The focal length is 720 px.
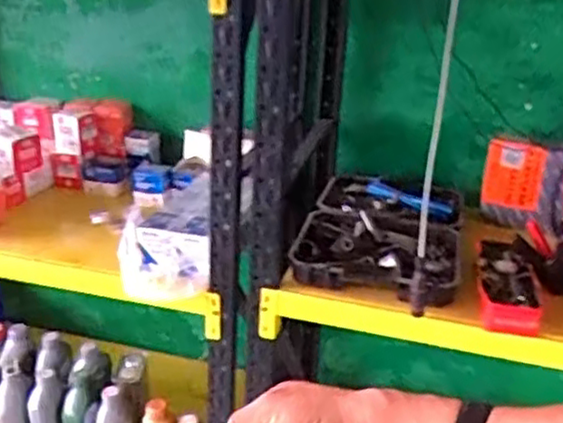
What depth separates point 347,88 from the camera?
4.992 feet

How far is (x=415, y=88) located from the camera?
1626 millimetres

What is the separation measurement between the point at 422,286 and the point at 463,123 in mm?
507

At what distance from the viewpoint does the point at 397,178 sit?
61.95 inches

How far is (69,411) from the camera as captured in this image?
157.4 centimetres

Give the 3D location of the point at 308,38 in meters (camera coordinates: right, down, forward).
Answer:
(0.052, -0.331, 1.371)

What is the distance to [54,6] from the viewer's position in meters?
1.83

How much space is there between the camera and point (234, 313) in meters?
1.32

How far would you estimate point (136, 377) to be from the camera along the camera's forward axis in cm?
169.2

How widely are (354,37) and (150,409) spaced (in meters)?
0.86

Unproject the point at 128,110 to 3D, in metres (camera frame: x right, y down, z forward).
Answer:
(-0.381, -0.251, 1.798)

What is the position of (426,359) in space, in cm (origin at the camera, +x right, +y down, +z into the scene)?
(36.9, 37.5, 181.2)

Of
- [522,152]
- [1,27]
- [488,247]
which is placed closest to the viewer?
[488,247]

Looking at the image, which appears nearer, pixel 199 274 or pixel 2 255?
pixel 199 274

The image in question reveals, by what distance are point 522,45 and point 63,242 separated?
101.2 cm

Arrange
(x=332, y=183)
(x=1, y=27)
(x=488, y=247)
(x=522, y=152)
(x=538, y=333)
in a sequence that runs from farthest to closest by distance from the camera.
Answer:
(x=1, y=27) > (x=332, y=183) > (x=522, y=152) > (x=488, y=247) > (x=538, y=333)

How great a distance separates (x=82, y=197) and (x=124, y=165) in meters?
0.12

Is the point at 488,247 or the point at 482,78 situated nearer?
the point at 488,247

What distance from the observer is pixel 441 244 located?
1317 mm

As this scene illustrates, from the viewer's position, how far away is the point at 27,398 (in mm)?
1563

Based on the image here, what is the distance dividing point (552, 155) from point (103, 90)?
1100 millimetres

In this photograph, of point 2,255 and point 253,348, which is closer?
point 253,348

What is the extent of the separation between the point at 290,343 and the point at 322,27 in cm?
73.2
